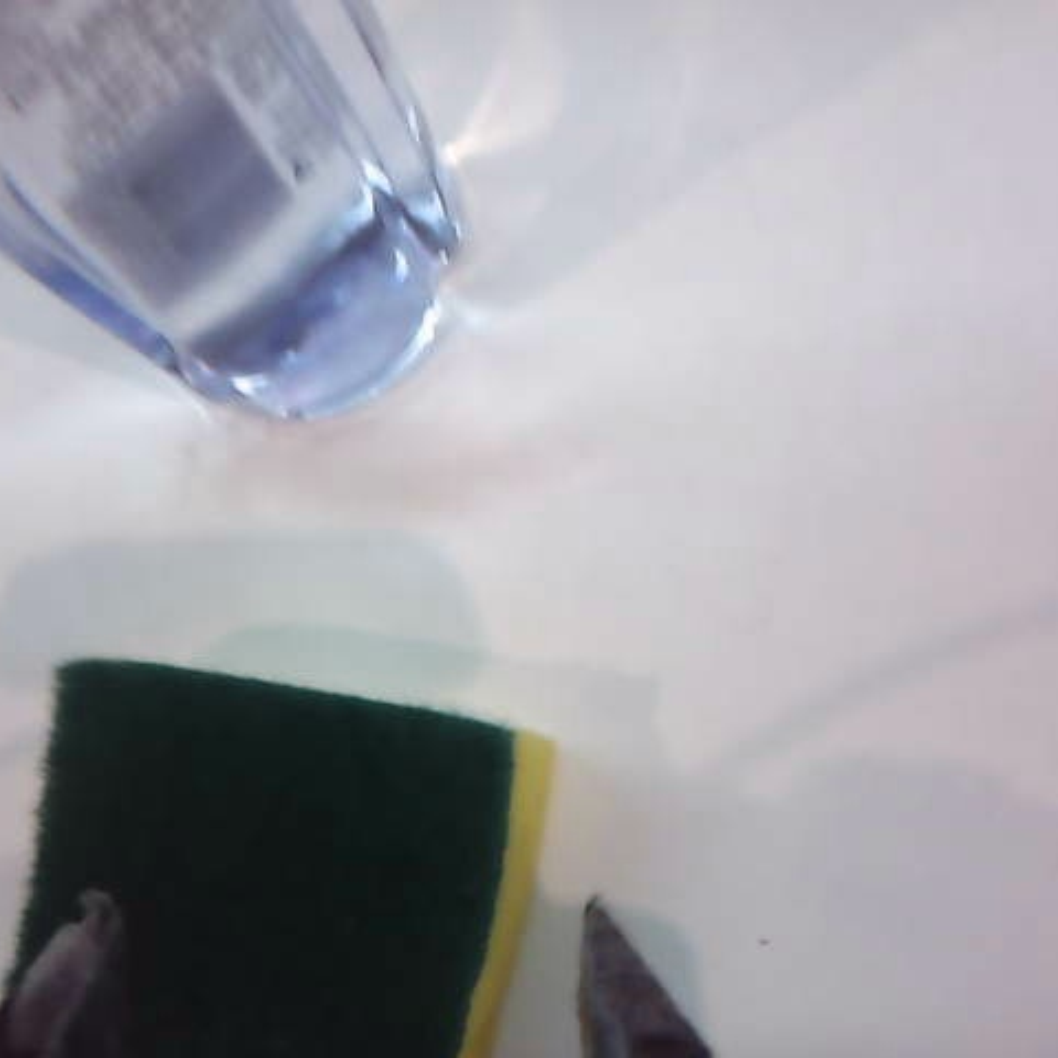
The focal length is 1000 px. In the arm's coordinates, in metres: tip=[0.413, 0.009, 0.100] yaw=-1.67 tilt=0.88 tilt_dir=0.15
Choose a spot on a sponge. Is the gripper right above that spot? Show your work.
Sponge: pixel (314, 858)
Going straight down, the gripper lands at: (455, 897)
Gap right in the picture ~ -0.019 m
Gap up in the picture ~ 0.004 m
Picture right, in the arm's axes = (cos(yaw), sin(yaw)) = (cos(-1.67), sin(-1.67)) = (-0.099, -0.995)
Picture up, in the arm's axes = (-sin(yaw), cos(yaw)) = (0.995, -0.099)
Move = gap right * picture right + gap up * picture up = -0.019 * (-0.099, -0.995) + 0.004 * (0.995, -0.099) = (0.006, 0.019) m
New position = tip + move = (0.413, 0.009) + (0.006, 0.019) = (0.419, 0.028) m
Distance to move = sqrt(0.006**2 + 0.019**2) = 0.01992 m
Lined up (within 0.02 m)? 0.01992 < 0.02, so yes
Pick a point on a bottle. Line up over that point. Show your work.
Bottle: pixel (210, 170)
Going straight down, the gripper lands at: (455, 897)
Gap right in the picture ~ -0.019 m
Gap up in the picture ~ 0.081 m
Picture right, in the arm's axes = (cos(yaw), sin(yaw)) = (cos(-1.67), sin(-1.67)) = (-0.099, -0.995)
Picture up, in the arm's axes = (-sin(yaw), cos(yaw)) = (0.995, -0.099)
Move = gap right * picture right + gap up * picture up = -0.019 * (-0.099, -0.995) + 0.081 * (0.995, -0.099) = (0.082, 0.011) m
New position = tip + move = (0.413, 0.009) + (0.082, 0.011) = (0.495, 0.020) m
Distance to move = sqrt(0.082**2 + 0.011**2) = 0.083 m
Lined up already (within 0.02 m)? 0.083 >= 0.02, so no
